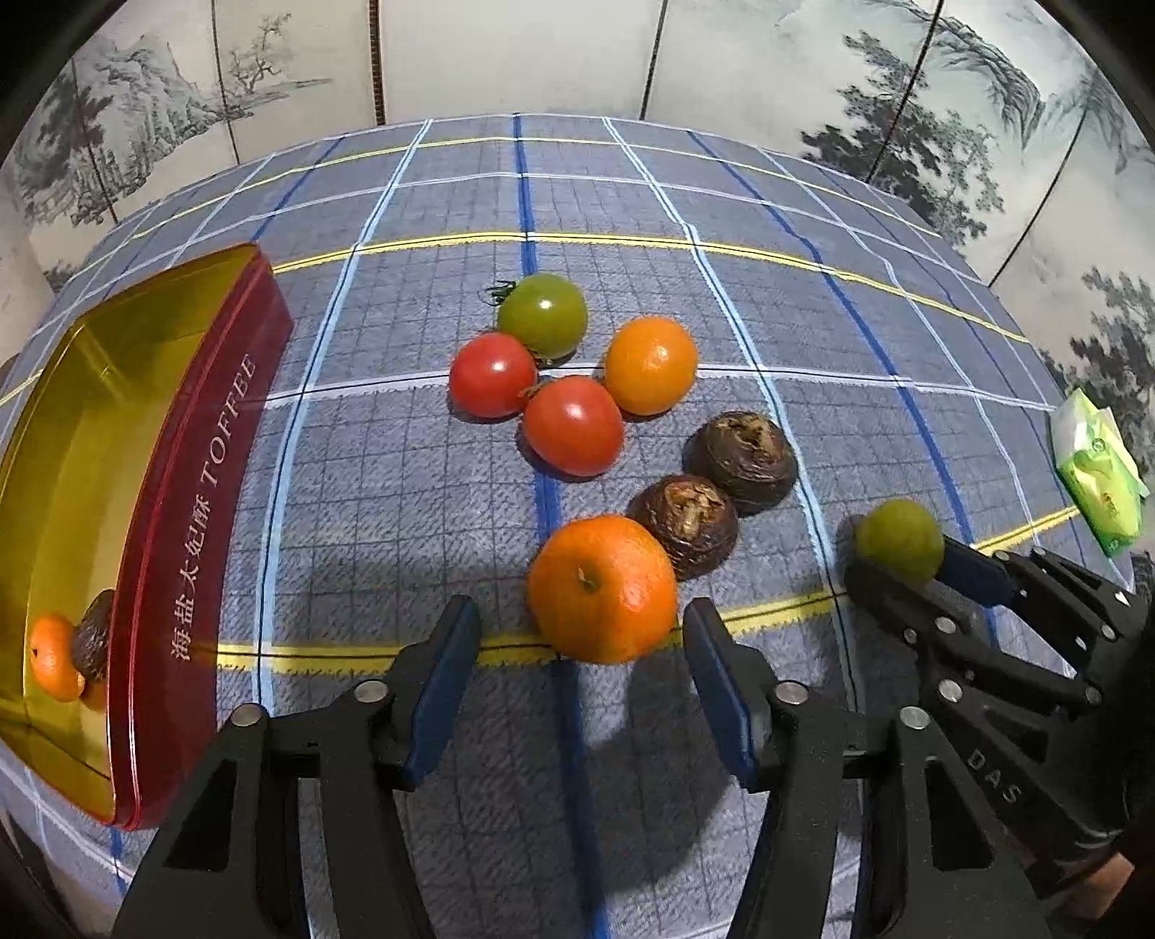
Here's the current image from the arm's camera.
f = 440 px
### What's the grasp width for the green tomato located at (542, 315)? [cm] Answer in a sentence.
The breadth of the green tomato located at (542, 315) is about 3.7 cm.

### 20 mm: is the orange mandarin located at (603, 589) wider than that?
Yes.

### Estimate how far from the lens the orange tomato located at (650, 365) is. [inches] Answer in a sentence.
From where the picture was taken, the orange tomato located at (650, 365) is about 5.9 in away.

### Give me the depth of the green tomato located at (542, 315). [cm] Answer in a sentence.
The range from the camera to the green tomato located at (542, 315) is 15.4 cm.

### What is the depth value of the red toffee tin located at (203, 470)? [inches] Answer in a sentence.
From the lens, the red toffee tin located at (203, 470) is about 4.4 in away.

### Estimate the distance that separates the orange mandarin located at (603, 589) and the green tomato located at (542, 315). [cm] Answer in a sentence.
The direct distance between the orange mandarin located at (603, 589) and the green tomato located at (542, 315) works out to 10.3 cm.

